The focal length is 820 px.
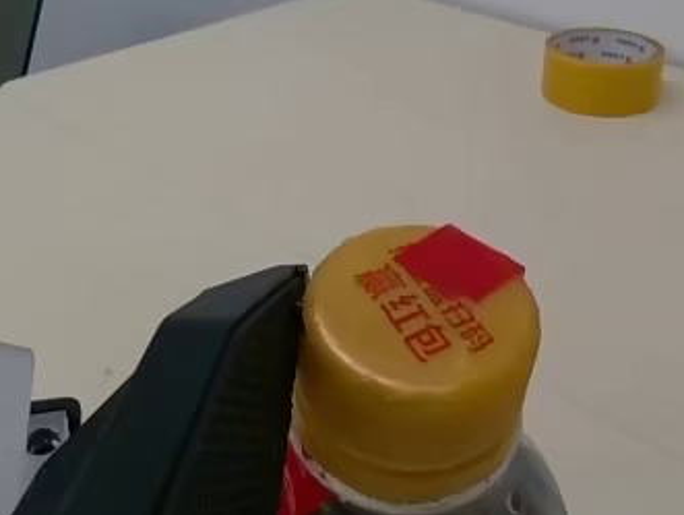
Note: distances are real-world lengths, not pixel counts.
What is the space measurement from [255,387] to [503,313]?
0.032 m

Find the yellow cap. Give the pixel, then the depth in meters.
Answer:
[420, 317], 0.095 meters

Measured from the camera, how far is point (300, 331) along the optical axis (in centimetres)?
9.5

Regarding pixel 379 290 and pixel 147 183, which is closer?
pixel 379 290

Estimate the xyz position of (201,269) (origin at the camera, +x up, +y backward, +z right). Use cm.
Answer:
(-0.5, -39.3, -6.4)

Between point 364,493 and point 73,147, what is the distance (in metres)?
0.445

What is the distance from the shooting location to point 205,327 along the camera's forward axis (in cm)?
8.0

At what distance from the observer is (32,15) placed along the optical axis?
853 millimetres

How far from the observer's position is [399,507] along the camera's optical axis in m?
0.100

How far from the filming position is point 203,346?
0.077 m

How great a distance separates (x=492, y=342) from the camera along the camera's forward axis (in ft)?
0.306

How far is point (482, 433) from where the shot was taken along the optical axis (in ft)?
0.305

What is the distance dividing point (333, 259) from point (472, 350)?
0.86 inches

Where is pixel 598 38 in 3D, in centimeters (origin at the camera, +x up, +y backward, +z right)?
(15.5, -55.1, 18.0)

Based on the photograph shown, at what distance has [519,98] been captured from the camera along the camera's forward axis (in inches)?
21.86
